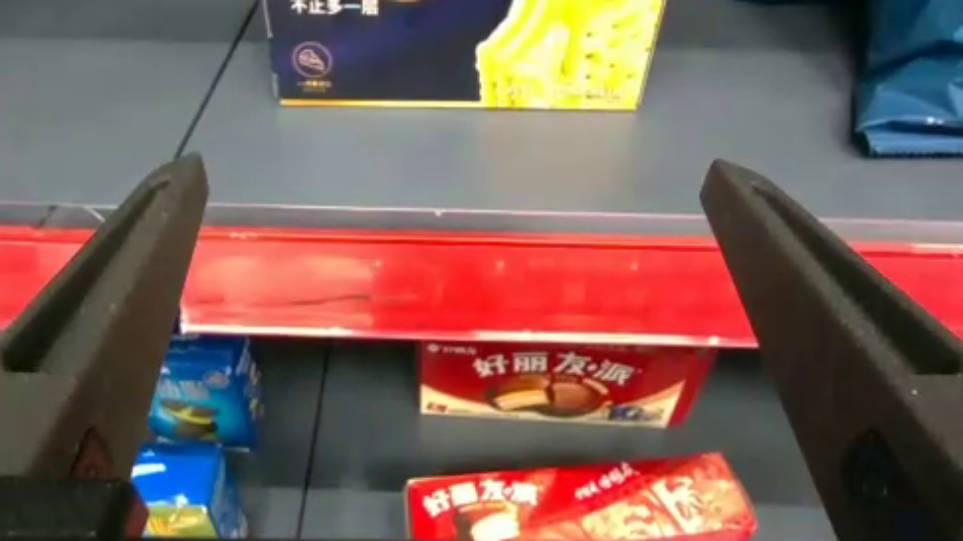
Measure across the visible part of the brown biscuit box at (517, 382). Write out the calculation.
True size ≈ 26.1 cm
Endpoints: (420, 381), (699, 386)
Size in pixels = sqrt((699 - 420)^2 + (386 - 381)^2) = 279 px
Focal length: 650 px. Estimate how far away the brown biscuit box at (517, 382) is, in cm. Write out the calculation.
Distance from the camera = focal length * true size / size in pixels = 650 * 26.1 / 279 = 60.8 cm
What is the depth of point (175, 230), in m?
0.11
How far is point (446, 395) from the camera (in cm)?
63.7
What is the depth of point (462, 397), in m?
0.64
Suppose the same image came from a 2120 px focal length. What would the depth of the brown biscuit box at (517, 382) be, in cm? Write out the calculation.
Distance from the camera = focal length * true size / size in pixels = 2120 * 26.1 / 279 = 198.3 cm
